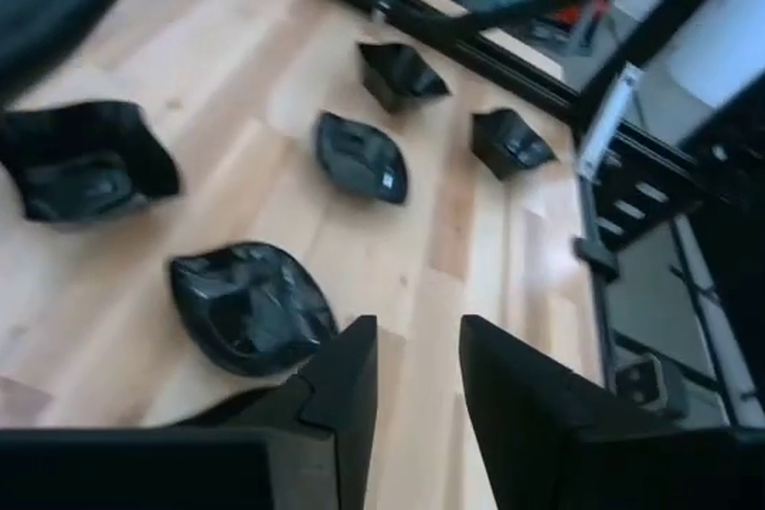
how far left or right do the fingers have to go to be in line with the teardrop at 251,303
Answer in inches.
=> Left 3.4 inches
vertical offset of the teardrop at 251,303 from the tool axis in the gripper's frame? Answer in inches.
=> Down 2.5 inches
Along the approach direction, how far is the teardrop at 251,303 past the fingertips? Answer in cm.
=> 15.1 centimetres
